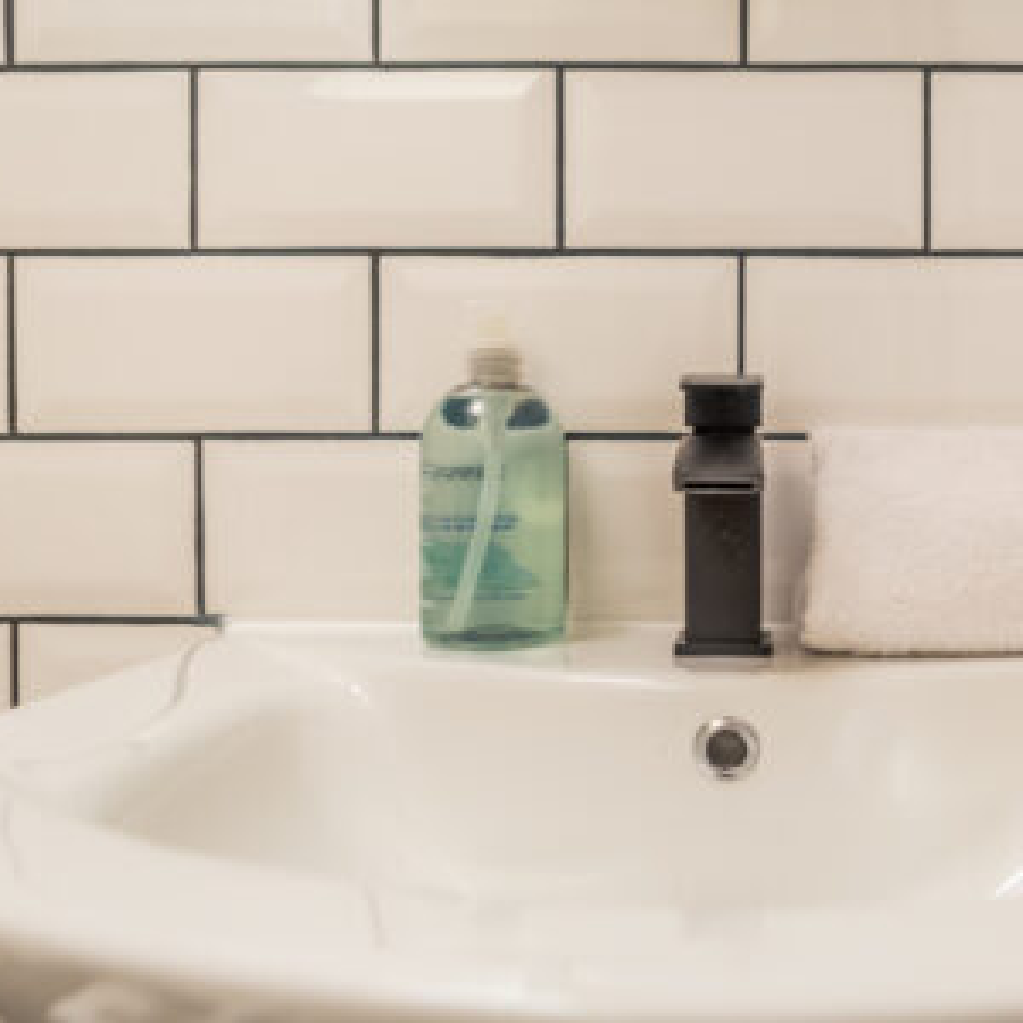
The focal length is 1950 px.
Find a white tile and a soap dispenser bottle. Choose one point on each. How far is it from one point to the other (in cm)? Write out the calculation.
White tile: at (376, 158), depth ≈ 108.4 cm
Soap dispenser bottle: at (492, 509), depth ≈ 100.7 cm
Difference across the image ≈ 20.9 cm
Depth difference = 108.4 - 100.7 = 7.7 cm
Total distance = sqrt(difference across the image^2 + depth difference^2) = sqrt(20.9^2 + 7.7^2) = 22.3 cm
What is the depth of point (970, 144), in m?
1.081
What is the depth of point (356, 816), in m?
0.939
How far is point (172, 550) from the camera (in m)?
1.090
